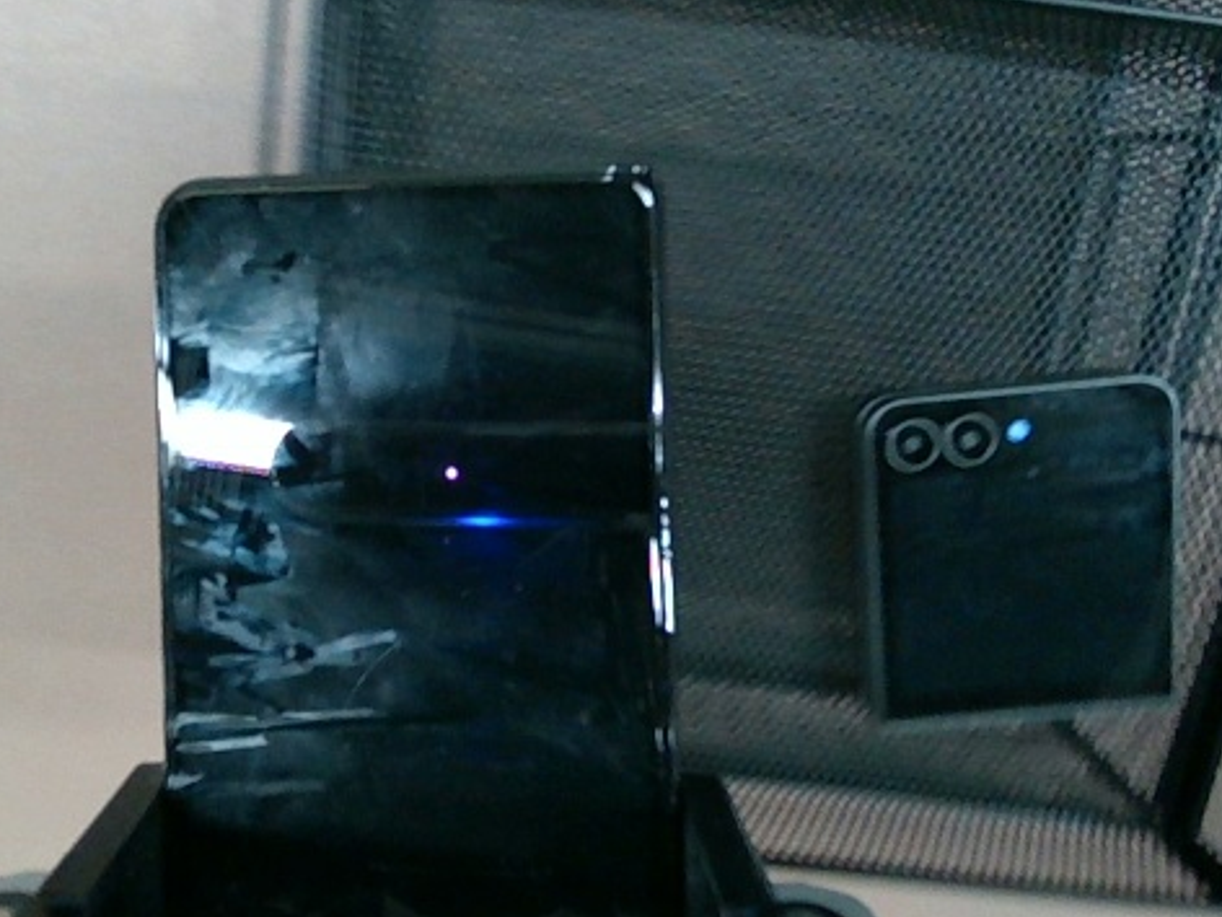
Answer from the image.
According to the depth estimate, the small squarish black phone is 237 mm from the camera.
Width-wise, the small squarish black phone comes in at 73 mm.
